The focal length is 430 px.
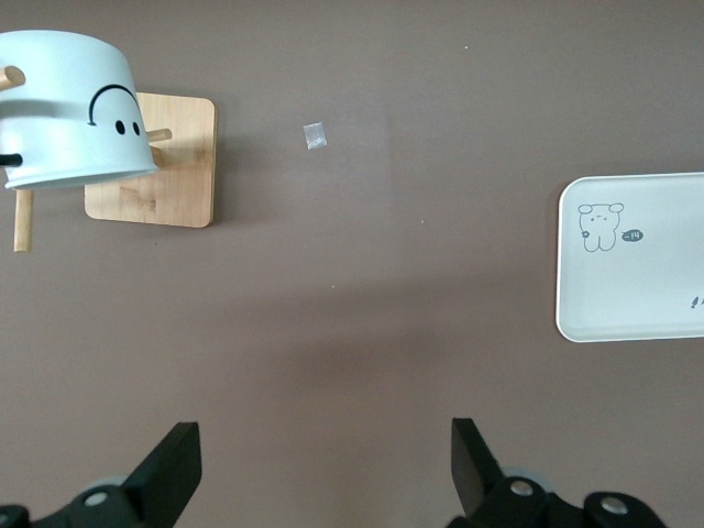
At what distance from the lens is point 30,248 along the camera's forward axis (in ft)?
1.028

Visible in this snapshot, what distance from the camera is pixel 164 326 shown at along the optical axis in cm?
57.1

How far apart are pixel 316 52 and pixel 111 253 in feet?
1.212

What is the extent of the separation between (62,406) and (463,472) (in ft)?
2.123

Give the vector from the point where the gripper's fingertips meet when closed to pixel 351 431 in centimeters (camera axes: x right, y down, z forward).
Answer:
(0.5, 16.6, 43.0)

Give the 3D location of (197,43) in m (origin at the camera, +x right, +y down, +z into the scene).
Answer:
(-0.195, -0.277, 0.520)

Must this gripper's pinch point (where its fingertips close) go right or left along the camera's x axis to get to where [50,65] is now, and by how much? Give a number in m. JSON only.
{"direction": "left", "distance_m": 0.175}

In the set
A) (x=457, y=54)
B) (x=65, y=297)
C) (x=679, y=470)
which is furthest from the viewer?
(x=679, y=470)

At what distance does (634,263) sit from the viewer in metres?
0.562

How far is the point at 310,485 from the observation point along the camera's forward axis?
0.606 meters

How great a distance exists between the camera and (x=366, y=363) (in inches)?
22.85

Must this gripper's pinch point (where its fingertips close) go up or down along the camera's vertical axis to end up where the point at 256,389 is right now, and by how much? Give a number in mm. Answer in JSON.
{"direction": "down", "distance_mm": 104}

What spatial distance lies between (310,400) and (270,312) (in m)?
0.135

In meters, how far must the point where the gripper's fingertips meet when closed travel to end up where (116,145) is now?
0.236

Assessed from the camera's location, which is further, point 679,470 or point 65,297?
point 679,470

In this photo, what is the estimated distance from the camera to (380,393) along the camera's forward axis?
23.09 inches

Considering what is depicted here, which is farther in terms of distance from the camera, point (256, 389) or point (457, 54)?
point (256, 389)

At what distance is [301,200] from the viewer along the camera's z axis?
54.8 cm

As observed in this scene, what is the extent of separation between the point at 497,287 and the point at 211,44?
476 mm

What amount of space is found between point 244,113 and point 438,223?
282 mm

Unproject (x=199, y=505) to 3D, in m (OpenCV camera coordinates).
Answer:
(-0.225, 0.341, 0.609)

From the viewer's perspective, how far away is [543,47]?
523 millimetres

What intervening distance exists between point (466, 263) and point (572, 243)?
14.1 centimetres

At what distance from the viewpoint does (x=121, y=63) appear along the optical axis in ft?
0.962

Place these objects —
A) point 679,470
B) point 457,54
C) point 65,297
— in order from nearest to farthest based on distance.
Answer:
point 457,54 < point 65,297 < point 679,470

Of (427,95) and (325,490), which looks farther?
(325,490)

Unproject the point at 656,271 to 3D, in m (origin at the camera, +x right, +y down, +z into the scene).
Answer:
(0.402, 0.003, 0.564)
